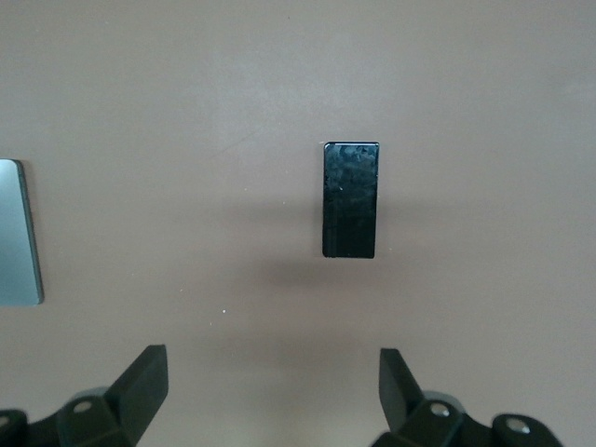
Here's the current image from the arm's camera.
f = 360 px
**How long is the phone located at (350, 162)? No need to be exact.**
0.16 metres

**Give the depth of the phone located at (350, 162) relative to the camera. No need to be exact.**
0.47 metres

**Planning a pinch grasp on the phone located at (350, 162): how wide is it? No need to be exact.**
0.07 metres

